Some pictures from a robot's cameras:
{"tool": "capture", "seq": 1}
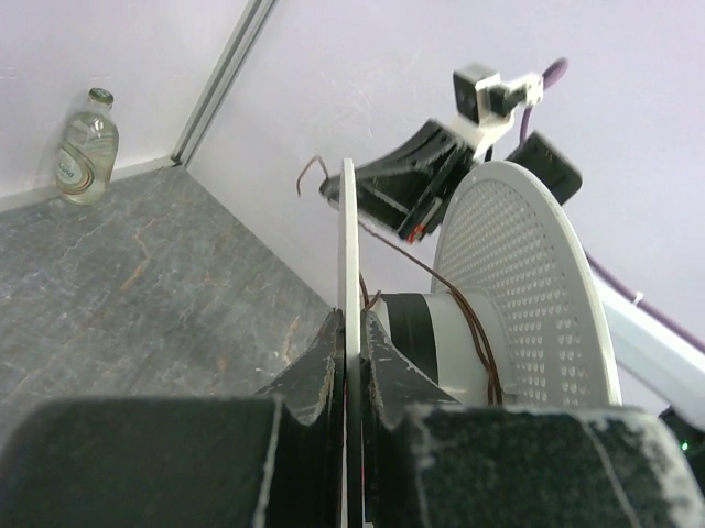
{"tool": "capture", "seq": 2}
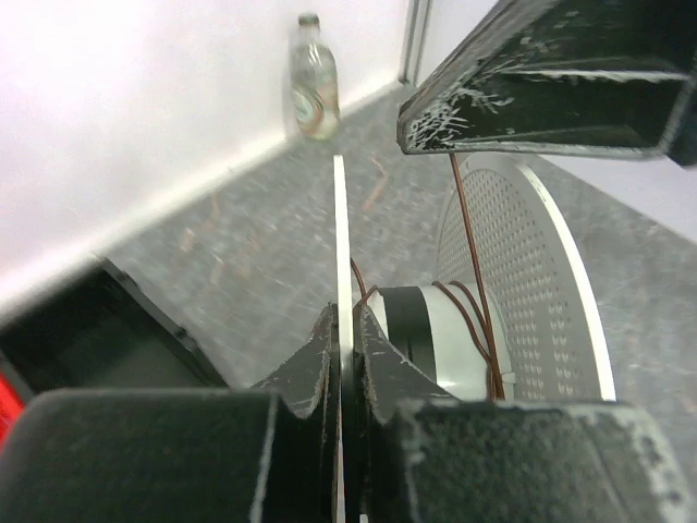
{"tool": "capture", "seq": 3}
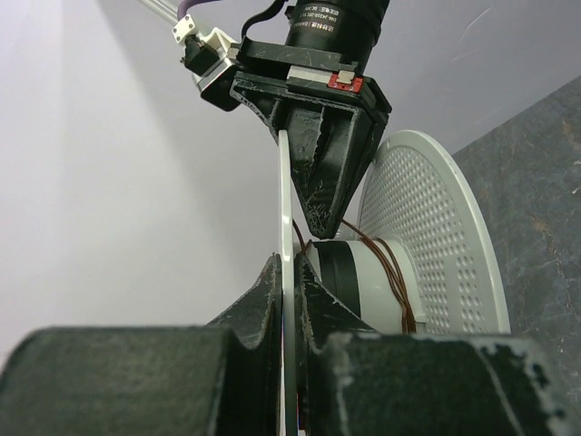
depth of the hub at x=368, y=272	6.8 inches
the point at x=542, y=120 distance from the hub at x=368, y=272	21.9 inches
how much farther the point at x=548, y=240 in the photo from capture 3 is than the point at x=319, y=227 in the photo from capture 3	8.1 inches
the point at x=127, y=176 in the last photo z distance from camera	24.6 inches
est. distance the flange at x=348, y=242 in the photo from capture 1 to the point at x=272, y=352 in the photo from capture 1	23.1 inches
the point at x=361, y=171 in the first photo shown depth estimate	14.8 inches
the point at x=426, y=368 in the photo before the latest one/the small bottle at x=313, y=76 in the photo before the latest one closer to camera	the point at x=426, y=368 in the photo before the latest one
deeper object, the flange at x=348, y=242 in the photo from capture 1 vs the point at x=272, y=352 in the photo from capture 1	the point at x=272, y=352 in the photo from capture 1
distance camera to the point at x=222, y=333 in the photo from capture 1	25.2 inches
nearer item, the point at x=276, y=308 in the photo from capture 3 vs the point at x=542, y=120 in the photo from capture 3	the point at x=276, y=308 in the photo from capture 3
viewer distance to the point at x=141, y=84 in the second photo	18.4 inches
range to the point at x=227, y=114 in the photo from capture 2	22.7 inches
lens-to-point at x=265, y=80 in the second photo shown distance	23.2 inches
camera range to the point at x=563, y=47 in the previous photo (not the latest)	4.7 inches
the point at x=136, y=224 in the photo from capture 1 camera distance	26.4 inches
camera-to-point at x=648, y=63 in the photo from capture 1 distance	22.5 inches
